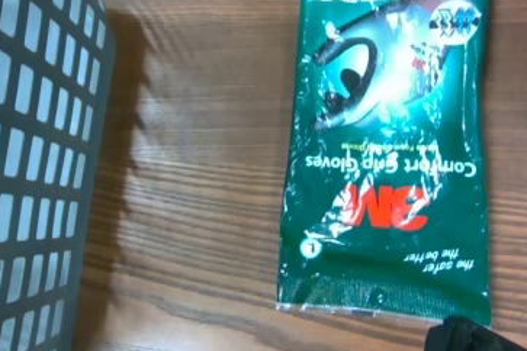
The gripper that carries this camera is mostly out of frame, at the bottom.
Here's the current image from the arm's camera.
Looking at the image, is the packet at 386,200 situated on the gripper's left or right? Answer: Right
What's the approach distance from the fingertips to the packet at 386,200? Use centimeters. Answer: 22cm
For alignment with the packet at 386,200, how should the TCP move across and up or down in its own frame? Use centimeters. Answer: Right by 12cm, down by 9cm
